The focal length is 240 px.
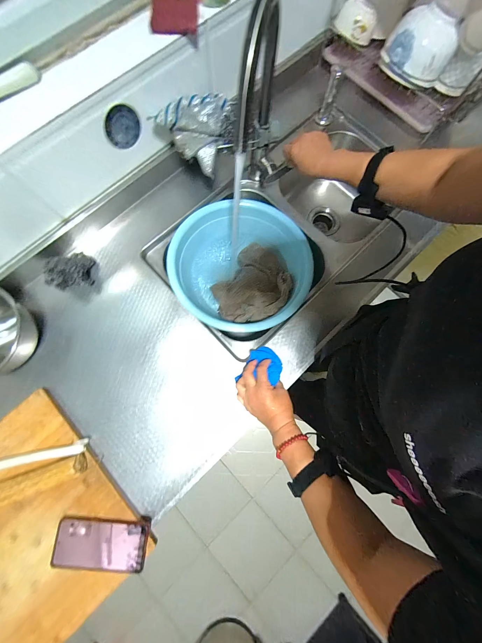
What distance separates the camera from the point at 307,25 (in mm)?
604

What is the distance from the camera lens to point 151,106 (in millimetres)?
484

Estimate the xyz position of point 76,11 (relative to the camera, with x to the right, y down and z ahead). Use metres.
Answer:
(-0.273, -0.515, 0.392)

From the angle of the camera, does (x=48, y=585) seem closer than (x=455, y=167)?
No

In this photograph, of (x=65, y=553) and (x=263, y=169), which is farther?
(x=263, y=169)

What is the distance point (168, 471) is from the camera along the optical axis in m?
0.48

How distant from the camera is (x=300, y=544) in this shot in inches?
42.32

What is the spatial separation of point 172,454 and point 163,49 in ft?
2.51

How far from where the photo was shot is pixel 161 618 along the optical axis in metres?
1.07

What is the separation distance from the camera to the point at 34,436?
0.47 m

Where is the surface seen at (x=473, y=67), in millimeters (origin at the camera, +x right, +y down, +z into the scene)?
(521, -568, 529)

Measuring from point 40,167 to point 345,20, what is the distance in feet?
2.63

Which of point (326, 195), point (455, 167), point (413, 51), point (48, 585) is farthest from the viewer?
point (326, 195)

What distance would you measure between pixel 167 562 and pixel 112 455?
103.4 centimetres

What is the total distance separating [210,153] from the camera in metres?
0.49

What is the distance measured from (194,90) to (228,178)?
183 mm

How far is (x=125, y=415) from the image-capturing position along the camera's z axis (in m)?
0.50

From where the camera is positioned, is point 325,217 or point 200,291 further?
point 325,217

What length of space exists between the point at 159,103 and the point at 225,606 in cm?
181.7

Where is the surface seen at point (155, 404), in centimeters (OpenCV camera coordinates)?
(-18.5, 17.8, 50.8)

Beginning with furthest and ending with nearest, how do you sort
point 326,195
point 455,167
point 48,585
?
1. point 326,195
2. point 48,585
3. point 455,167

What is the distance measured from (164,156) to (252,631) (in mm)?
1806

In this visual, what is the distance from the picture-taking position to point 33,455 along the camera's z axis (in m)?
0.46
